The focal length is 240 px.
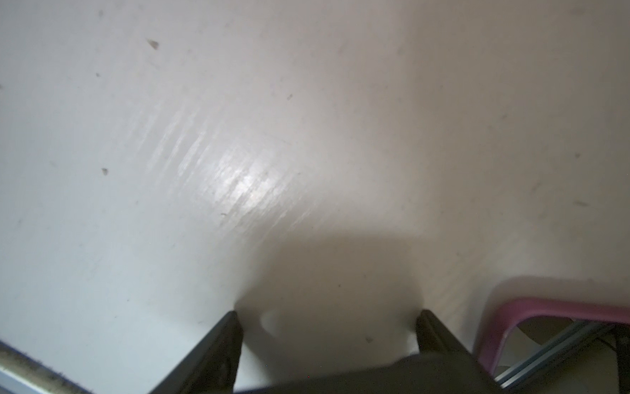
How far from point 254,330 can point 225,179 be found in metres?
0.058

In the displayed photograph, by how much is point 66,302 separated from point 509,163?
17.0cm

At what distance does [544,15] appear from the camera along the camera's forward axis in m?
0.066

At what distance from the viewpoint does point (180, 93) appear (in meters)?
0.075

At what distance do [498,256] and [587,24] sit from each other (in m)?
0.073

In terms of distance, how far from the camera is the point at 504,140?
0.250 feet

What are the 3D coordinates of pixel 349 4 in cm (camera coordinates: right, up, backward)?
(1.0, 5.2, -6.8)

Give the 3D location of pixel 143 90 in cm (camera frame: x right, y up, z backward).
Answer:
(-5.3, 3.1, -7.5)

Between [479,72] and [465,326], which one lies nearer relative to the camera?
[479,72]

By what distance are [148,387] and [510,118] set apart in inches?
6.75

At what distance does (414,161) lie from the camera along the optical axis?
79mm

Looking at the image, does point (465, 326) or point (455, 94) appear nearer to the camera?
point (455, 94)

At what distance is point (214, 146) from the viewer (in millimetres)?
80

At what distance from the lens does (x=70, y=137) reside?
0.080 m

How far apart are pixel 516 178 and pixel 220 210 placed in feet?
0.339

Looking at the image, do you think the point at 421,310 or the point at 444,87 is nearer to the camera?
the point at 444,87

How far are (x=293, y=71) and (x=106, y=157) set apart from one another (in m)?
0.067

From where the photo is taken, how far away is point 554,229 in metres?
0.083

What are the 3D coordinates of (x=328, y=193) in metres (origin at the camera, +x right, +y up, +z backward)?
(0.005, 0.001, -0.083)

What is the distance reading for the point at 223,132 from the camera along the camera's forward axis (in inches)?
3.08

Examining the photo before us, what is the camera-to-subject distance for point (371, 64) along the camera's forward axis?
0.072 meters
